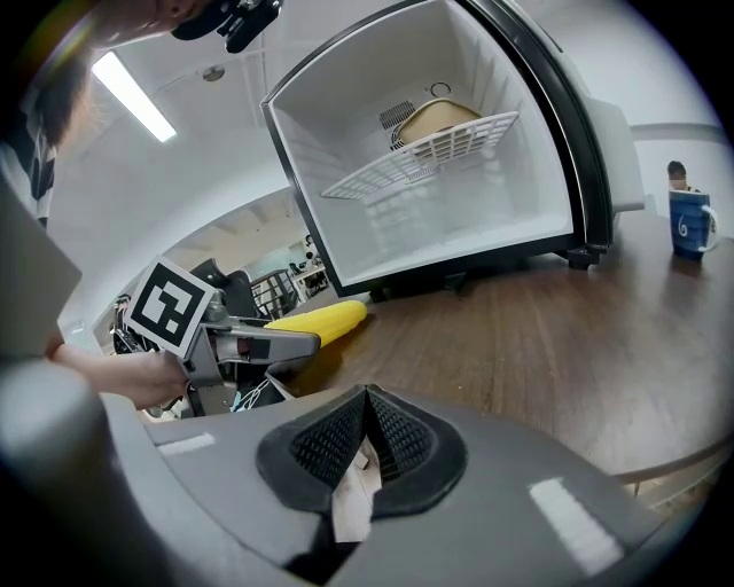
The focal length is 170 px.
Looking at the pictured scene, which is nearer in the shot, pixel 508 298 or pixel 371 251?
pixel 508 298

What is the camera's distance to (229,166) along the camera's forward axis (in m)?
1.855

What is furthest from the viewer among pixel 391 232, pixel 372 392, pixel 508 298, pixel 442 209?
pixel 391 232

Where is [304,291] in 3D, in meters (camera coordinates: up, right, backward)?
(0.068, -1.424, -3.827)

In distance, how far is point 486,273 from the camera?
0.247 m

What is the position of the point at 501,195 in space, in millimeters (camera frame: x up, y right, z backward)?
(226, 306, -305)

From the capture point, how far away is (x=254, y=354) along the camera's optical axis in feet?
0.476

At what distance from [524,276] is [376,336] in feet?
0.725

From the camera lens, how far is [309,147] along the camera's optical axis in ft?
0.967

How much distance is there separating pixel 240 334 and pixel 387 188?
45.1 cm

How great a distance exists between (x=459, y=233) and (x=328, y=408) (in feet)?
1.407

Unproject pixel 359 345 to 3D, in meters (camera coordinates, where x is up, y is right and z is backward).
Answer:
(-0.063, -0.009, -0.210)

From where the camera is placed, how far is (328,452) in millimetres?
67

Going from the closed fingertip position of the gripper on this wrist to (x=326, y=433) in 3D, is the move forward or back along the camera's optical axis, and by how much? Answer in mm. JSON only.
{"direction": "back", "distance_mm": 38}

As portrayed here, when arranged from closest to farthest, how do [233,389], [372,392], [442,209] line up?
1. [372,392]
2. [233,389]
3. [442,209]

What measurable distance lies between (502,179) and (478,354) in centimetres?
40.9

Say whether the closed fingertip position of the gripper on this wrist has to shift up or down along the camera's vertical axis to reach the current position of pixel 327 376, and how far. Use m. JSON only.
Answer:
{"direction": "down", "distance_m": 0.035}

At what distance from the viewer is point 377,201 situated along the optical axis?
43.6cm

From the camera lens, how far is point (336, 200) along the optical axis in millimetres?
348

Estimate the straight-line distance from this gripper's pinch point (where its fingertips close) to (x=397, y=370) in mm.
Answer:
55

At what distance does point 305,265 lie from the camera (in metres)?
3.839

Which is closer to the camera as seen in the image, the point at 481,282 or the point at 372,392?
the point at 372,392

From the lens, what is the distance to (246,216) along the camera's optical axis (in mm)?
2988

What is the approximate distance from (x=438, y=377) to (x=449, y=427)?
6.7 cm

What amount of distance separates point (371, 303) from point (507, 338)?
9.33 inches

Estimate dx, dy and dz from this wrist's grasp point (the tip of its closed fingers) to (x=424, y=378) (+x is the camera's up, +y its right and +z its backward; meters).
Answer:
(-0.014, 0.053, -0.021)
